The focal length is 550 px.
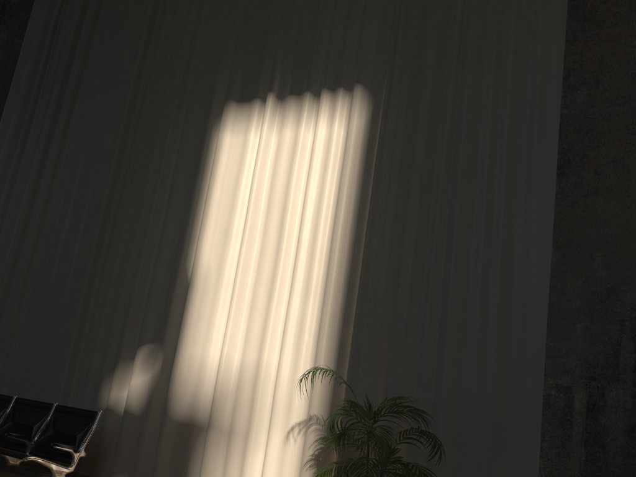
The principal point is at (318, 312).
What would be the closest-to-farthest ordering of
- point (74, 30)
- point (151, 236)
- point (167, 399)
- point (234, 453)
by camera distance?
point (234, 453) < point (167, 399) < point (151, 236) < point (74, 30)

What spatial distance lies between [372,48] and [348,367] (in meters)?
3.34

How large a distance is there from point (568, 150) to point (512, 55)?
1.07 metres

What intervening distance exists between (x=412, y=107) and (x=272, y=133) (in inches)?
61.7

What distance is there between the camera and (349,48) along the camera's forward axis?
18.9 feet

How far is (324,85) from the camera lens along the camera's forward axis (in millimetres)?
5767

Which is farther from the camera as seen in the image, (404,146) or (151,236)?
(151,236)

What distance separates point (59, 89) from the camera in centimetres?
767

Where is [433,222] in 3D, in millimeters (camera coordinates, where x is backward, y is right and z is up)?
(-4901, 1040, 805)

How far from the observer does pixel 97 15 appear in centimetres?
775

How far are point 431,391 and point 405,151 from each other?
2.30m

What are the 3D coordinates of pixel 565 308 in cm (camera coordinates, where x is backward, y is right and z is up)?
(-446, 202, 3)

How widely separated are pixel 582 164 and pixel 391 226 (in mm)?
1696

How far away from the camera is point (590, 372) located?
4.28 meters

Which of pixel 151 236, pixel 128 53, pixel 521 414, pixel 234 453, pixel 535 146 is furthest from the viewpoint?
pixel 128 53

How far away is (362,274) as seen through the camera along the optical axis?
5.01 metres

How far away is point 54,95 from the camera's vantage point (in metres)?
7.66

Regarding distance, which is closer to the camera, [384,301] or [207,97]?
[384,301]

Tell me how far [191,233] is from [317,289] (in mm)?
1752

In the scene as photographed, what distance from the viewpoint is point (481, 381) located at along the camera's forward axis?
14.6 ft

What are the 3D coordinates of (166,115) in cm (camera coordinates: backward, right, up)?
(-671, -186, 241)

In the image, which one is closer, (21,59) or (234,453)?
(234,453)

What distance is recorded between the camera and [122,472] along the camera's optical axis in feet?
18.8
